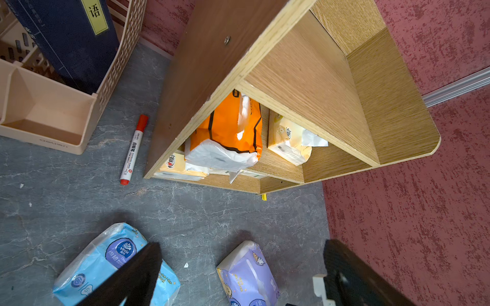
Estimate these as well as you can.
how far left-right is the red-capped marker near (126,173) relative to the hand
[A] 220 millimeters right
[B] 220 millimeters left
Answer:
B
how far left-right is the lilac tissue pack near (249,284) relative to the hand
[mm]
Answer:
13 millimeters right.
how far left-right is the beige slotted file organizer near (50,115) relative to the hand
[A] 326 millimeters left
[B] 326 millimeters right
Answer:
A
What's the vertical misalignment between the gripper heading and the beige slotted file organizer near (50,115), seen in the wrist cam in mm?
Answer:
9 millimeters up.
How far is the lilac tissue pack near (249,284) displaced vertically from the end effector's aim, in the end effector frame?
[A] 306 millimeters down
[B] 306 millimeters up
Answer:
A
